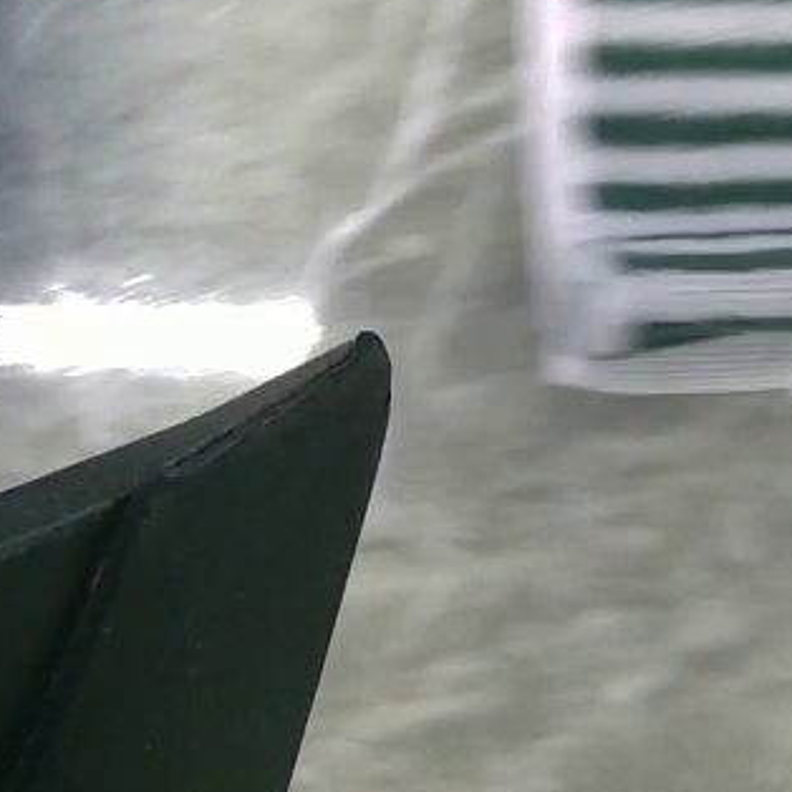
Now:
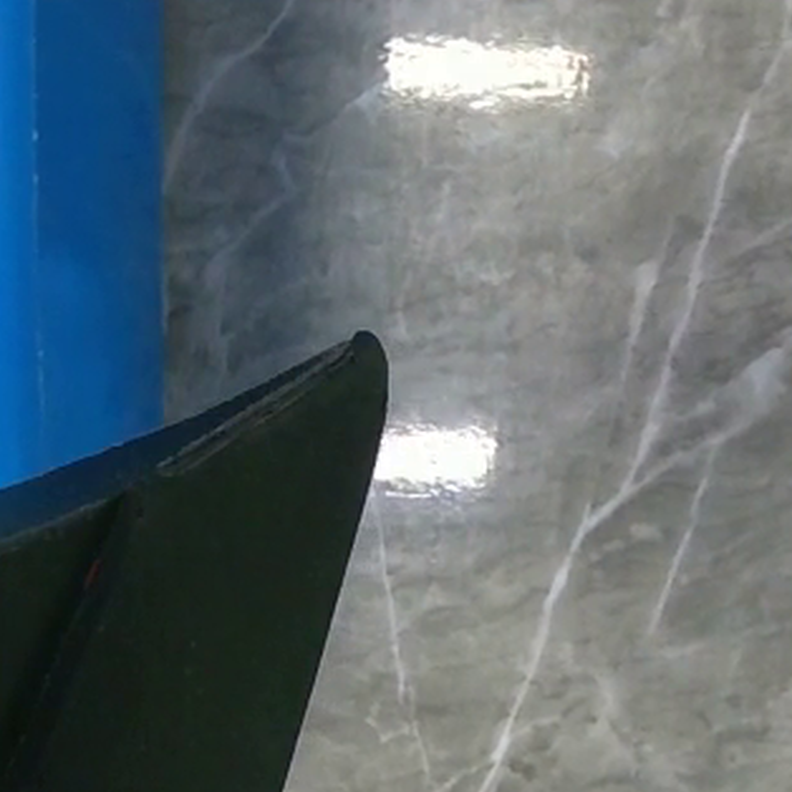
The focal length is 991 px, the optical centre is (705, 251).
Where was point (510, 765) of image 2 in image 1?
hidden
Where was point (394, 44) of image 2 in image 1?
out of view
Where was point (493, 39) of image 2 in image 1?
out of view
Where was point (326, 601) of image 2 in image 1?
on the gripper
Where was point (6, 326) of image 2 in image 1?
out of view
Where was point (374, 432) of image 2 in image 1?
on the gripper
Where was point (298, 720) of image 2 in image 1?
on the gripper
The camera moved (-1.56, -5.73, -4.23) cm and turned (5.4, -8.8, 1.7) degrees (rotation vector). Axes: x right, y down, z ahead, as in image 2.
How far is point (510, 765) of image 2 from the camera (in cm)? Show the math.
In image 1: hidden, so can't triangulate
Depth ≈ 28.7 cm
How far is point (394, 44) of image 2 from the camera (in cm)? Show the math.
In image 1: out of view, so can't triangulate
Depth ≈ 26.2 cm
